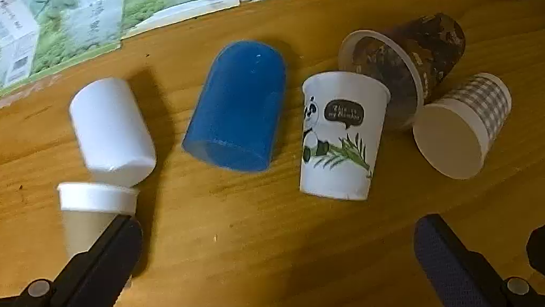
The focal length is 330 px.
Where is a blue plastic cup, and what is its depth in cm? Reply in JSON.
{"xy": [239, 107], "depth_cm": 24.6}
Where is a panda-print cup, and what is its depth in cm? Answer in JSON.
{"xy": [340, 135], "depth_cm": 22.6}
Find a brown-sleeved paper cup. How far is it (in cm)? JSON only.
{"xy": [90, 220], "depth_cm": 20.8}
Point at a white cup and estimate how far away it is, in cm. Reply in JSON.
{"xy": [110, 127], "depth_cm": 25.1}
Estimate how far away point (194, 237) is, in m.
0.260
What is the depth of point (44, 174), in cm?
29.2
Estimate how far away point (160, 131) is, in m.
0.304
